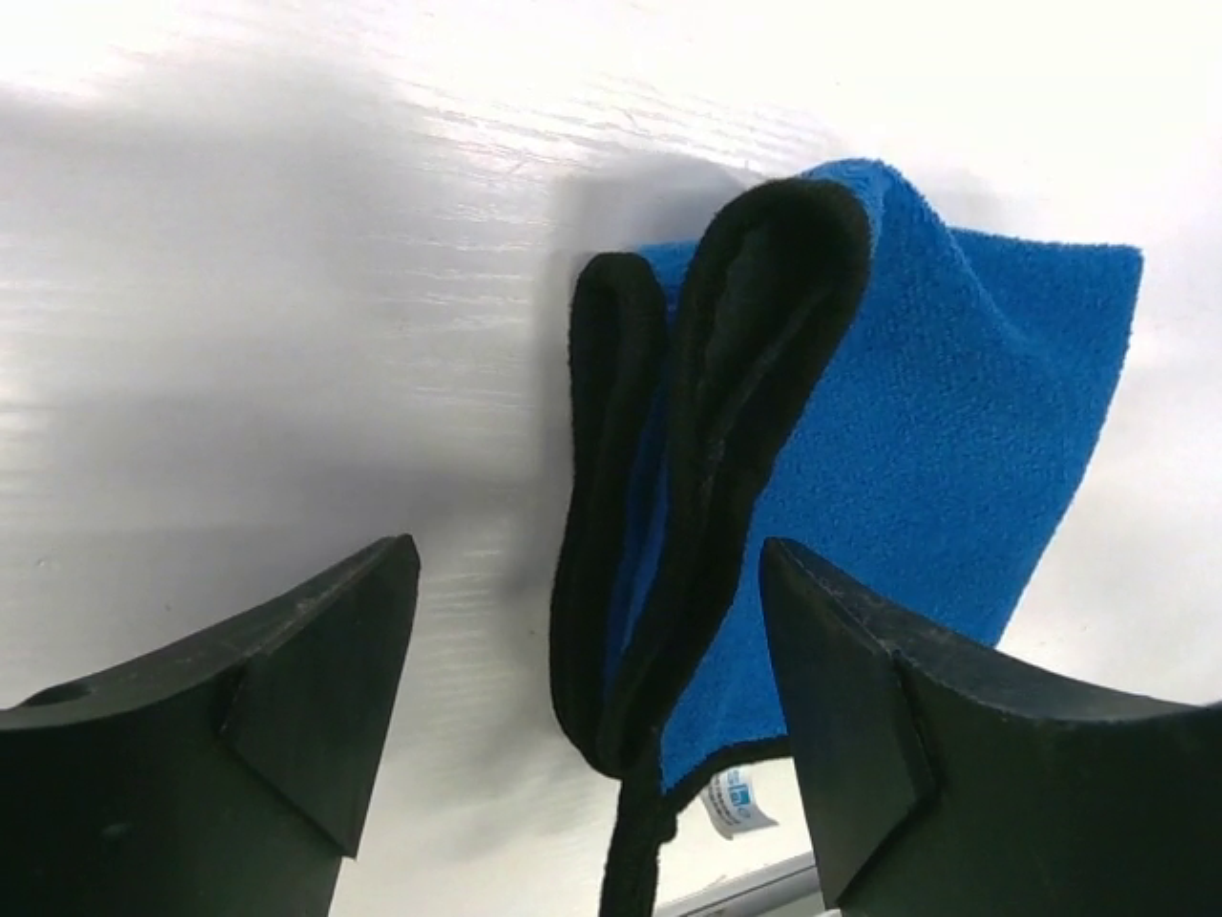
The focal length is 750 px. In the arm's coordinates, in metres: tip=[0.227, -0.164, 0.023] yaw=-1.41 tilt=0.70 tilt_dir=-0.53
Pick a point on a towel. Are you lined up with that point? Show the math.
Towel: pixel (871, 383)
Where the gripper would land, going straight down: (559, 524)
Offset right in the picture ≈ 0.066 m
Offset up in the picture ≈ 0.028 m
Picture right, in the arm's axes = (cos(yaw), sin(yaw)) = (cos(-1.41), sin(-1.41)) = (0.160, -0.987)
Picture up, in the arm's axes = (-sin(yaw), cos(yaw)) = (0.987, 0.160)
Move = offset right × picture right + offset up × picture up = 0.066 × (0.160, -0.987) + 0.028 × (0.987, 0.160) = (0.038, -0.061) m
New position = tip + move = (0.227, -0.164) + (0.038, -0.061) = (0.265, -0.225) m
Length of the move = √(0.038² + (-0.061)²) = 0.072 m
Lined up (within 0.02 m)? 0.072 ≥ 0.02, so no
